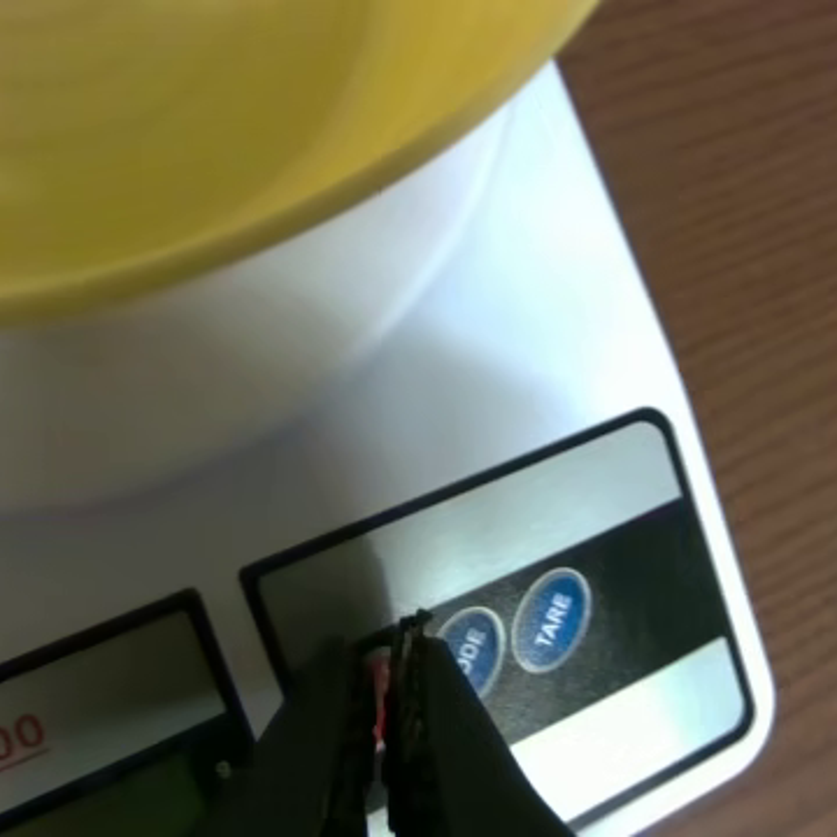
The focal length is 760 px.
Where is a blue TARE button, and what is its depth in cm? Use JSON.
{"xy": [554, 612], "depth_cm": 11.0}
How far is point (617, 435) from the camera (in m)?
0.114
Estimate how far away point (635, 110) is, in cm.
14.7
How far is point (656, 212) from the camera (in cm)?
14.5
